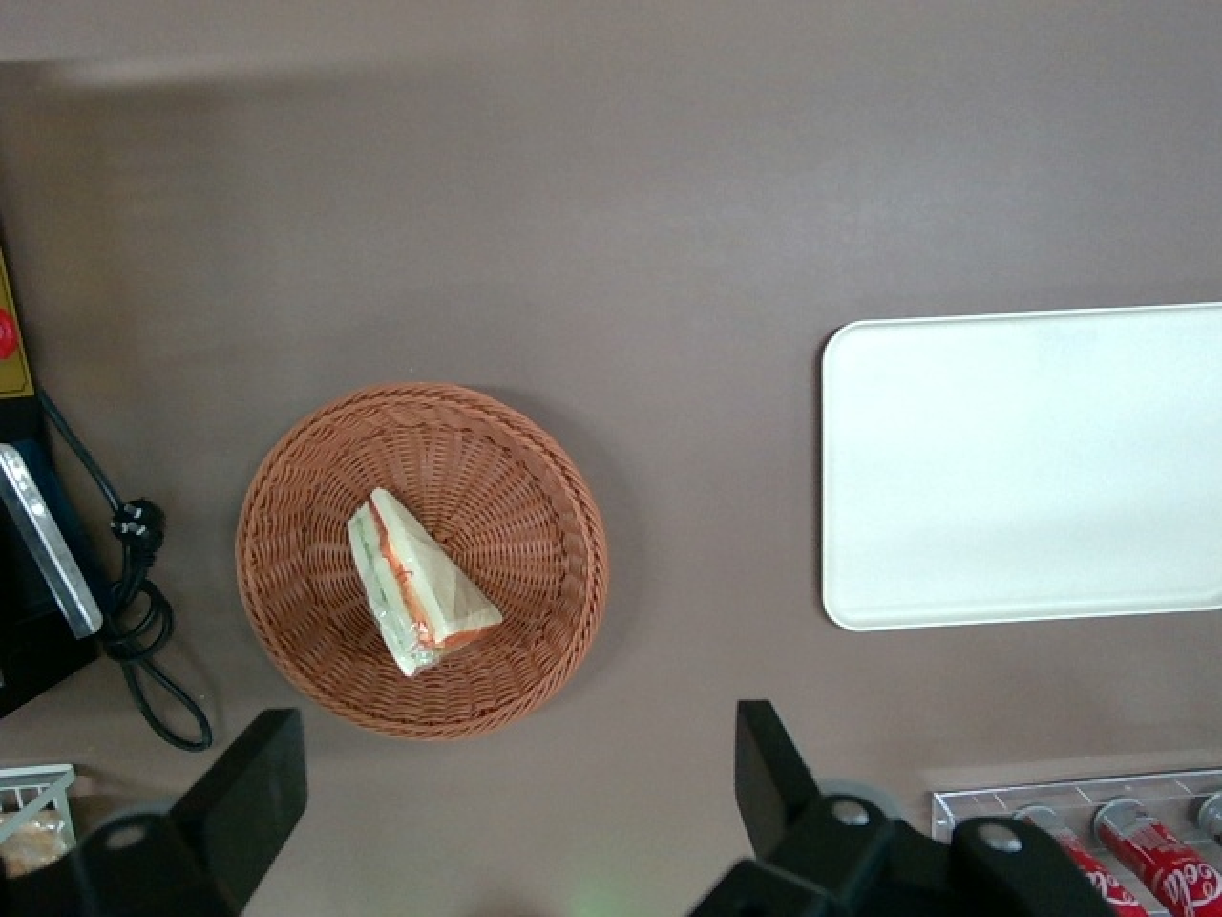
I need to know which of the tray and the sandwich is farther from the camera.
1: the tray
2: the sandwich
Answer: 1
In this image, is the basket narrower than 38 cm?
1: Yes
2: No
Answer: 1
